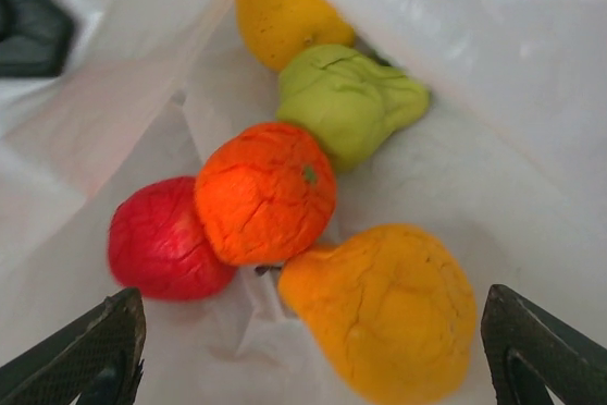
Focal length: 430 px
Picture the gripper moving 3 centimetres forward the way it points: would its fingertips end up past the red apple? Yes or no?
no
Picture-wise, does getting the yellow fruit seen at (x=282, y=21) to the yellow-orange pear seen at (x=386, y=314) require moving it down or up?
down
I need the yellow fruit seen at (x=282, y=21) at the red apple. Do I move it left or right in the picture?
left
